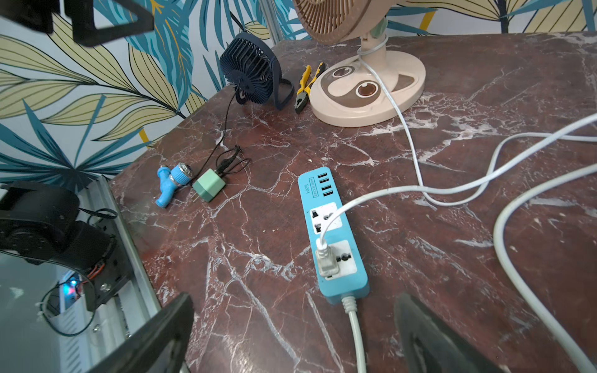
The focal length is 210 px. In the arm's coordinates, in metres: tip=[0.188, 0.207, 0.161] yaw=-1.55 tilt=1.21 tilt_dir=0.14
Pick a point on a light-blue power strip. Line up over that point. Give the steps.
Light-blue power strip: pixel (349, 283)
Going straight down, the gripper lands at: (341, 346)
Offset right in the picture ≈ 0.018 m
Offset up in the picture ≈ 0.045 m
Picture right, in the arm's axes = (cos(yaw), sin(yaw)) = (cos(-1.55), sin(-1.55)) = (0.021, -1.000)
Picture up, in the arm's axes = (-sin(yaw), cos(yaw)) = (1.000, 0.021)
Move = offset right × picture right + offset up × picture up = 0.018 × (0.021, -1.000) + 0.045 × (1.000, 0.021) = (0.045, -0.017) m
Goal = tip + move = (0.188, 0.207) + (0.045, -0.017) = (0.233, 0.190) m
Distance to move = √(0.045² + (-0.017)²) = 0.048 m
Already lined up (within 0.02 m)? 0.048 ≥ 0.02, so no
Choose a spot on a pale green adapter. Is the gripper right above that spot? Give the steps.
Pale green adapter: pixel (208, 185)
Going straight down, the gripper lands at: (341, 346)
Offset right in the picture ≈ -0.200 m
Offset up in the picture ≈ 0.218 m
Picture right, in the arm's axes = (cos(yaw), sin(yaw)) = (cos(-1.55), sin(-1.55)) = (0.021, -1.000)
Picture up, in the arm's axes = (-sin(yaw), cos(yaw)) = (1.000, 0.021)
Move = offset right × picture right + offset up × picture up = -0.200 × (0.021, -1.000) + 0.218 × (1.000, 0.021) = (0.214, 0.205) m
Goal = tip + move = (0.188, 0.207) + (0.214, 0.205) = (0.402, 0.412) m
Distance to move = √(0.214² + 0.205²) = 0.296 m
Lined up (within 0.02 m)? 0.296 ≥ 0.02, so no
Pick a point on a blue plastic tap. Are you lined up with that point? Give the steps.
Blue plastic tap: pixel (177, 177)
Going straight down, the gripper lands at: (341, 346)
Offset right in the picture ≈ -0.282 m
Offset up in the picture ≈ 0.255 m
Picture right, in the arm's axes = (cos(yaw), sin(yaw)) = (cos(-1.55), sin(-1.55)) = (0.021, -1.000)
Picture up, in the arm's axes = (-sin(yaw), cos(yaw)) = (1.000, 0.021)
Move = offset right × picture right + offset up × picture up = -0.282 × (0.021, -1.000) + 0.255 × (1.000, 0.021) = (0.249, 0.287) m
Goal = tip + move = (0.188, 0.207) + (0.249, 0.287) = (0.437, 0.494) m
Distance to move = √(0.249² + 0.287²) = 0.380 m
Lined up (within 0.02 m)? 0.380 ≥ 0.02, so no
